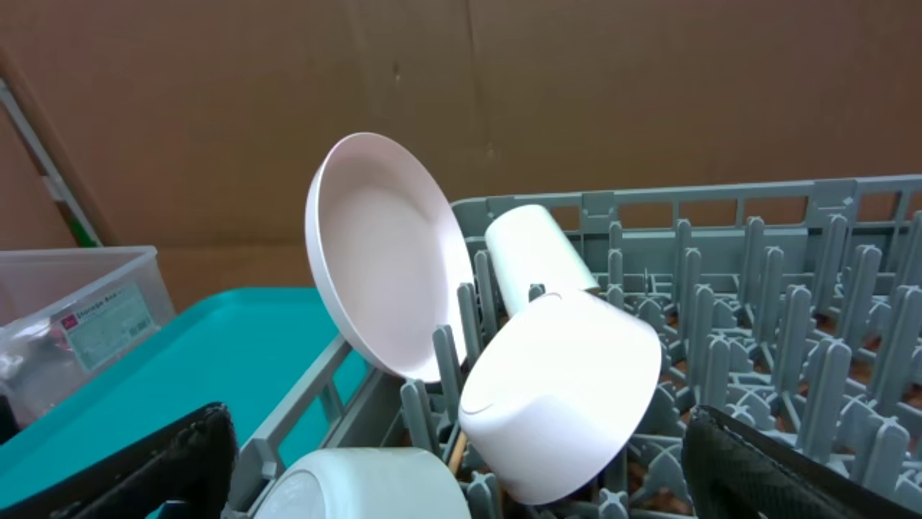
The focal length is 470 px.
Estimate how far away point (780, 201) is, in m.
0.408
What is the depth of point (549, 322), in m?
0.242
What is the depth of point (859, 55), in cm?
43.7
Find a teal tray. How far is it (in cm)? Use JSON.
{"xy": [235, 351], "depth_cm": 48.1}
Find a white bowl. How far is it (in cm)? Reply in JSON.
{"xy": [565, 374], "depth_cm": 20.8}
